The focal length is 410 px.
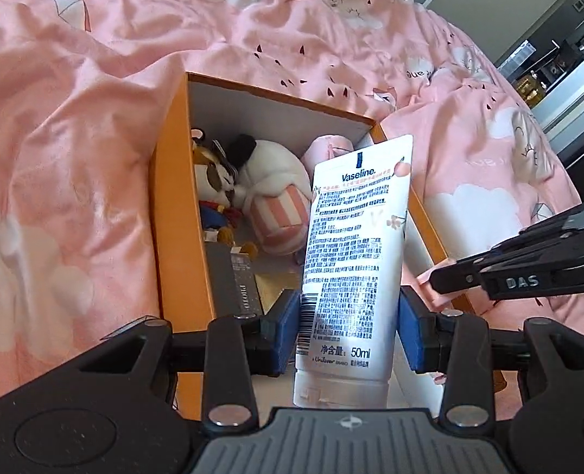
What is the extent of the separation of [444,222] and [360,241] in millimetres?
334

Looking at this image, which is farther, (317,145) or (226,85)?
(317,145)

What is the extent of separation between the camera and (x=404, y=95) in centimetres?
70.1

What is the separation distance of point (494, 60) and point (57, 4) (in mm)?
2632

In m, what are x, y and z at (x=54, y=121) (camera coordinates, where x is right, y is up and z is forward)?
(-0.198, 0.088, 0.281)

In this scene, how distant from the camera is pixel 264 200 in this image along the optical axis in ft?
1.135

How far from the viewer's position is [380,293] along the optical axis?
0.435 feet

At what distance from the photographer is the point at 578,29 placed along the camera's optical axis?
3.480 meters

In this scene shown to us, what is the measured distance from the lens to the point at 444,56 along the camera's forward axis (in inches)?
38.16

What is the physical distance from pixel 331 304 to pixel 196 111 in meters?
0.256

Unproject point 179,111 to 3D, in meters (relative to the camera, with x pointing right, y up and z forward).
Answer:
(-0.087, 0.093, 0.290)

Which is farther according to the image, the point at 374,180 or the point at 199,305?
the point at 199,305

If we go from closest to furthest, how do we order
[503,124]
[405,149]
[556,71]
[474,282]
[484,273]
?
1. [405,149]
2. [484,273]
3. [474,282]
4. [503,124]
5. [556,71]

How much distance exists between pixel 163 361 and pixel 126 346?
0.010 meters

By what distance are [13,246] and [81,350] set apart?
0.088 metres

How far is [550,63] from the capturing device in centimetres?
354.1

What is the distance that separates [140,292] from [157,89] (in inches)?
7.70

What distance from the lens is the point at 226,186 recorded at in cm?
34.6

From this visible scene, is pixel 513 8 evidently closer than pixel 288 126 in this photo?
No

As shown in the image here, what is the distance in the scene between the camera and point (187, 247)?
24.5cm

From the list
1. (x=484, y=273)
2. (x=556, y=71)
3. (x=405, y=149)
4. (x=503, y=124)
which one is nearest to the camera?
(x=405, y=149)

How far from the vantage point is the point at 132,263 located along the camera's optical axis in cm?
29.8

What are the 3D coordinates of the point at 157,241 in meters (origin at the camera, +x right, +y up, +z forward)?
(-0.111, -0.005, 0.321)
